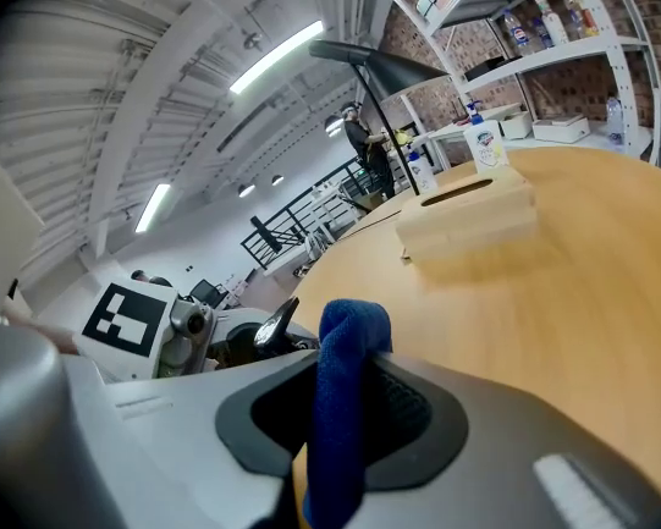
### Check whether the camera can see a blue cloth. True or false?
true

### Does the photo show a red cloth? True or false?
false

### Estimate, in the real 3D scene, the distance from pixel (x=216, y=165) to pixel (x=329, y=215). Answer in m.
roughly 2.89 m

